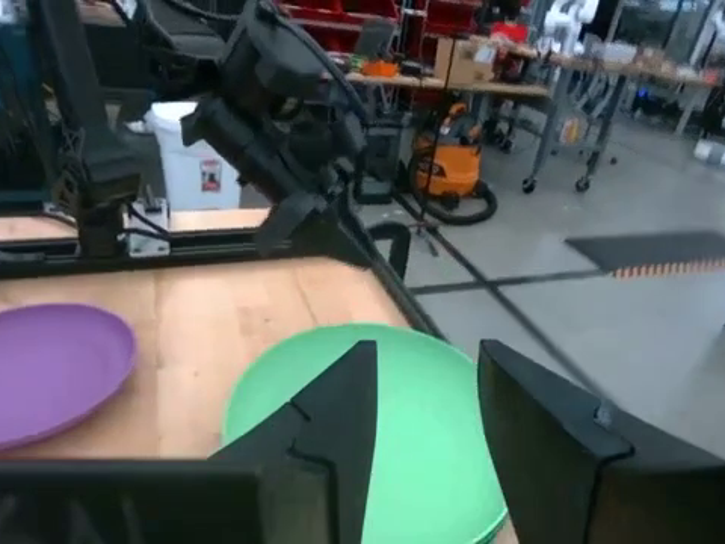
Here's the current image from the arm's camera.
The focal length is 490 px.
What depth does the camera see point (x=691, y=145) at? Round it.
Approximately 5.5 m.
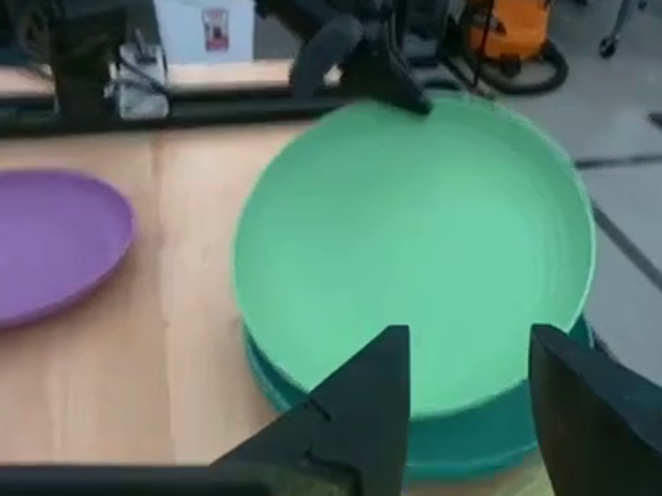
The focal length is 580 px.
What depth does the camera see point (x=193, y=0) at? Round it.
Approximately 2.3 m.
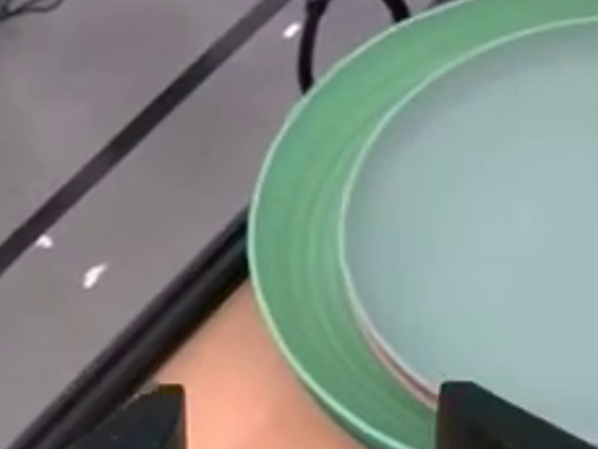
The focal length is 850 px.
What depth does the camera see point (x=105, y=249) at? Round it.
Approximately 1.7 m.
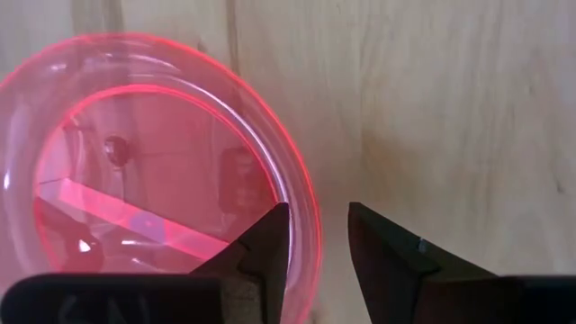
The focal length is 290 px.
What depth does the camera see point (x=289, y=58) at? Round it.
Approximately 0.1 m.
